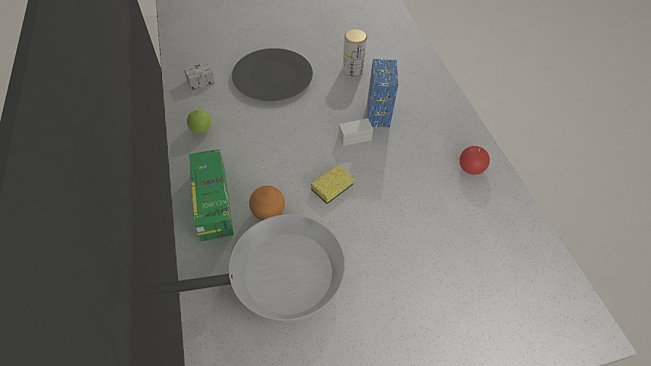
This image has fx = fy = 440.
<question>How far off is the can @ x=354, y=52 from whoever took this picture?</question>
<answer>The camera is 126 cm from the can @ x=354, y=52.</answer>
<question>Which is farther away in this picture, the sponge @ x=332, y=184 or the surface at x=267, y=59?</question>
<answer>Probably the surface at x=267, y=59.</answer>
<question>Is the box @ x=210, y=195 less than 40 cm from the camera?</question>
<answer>No.</answer>
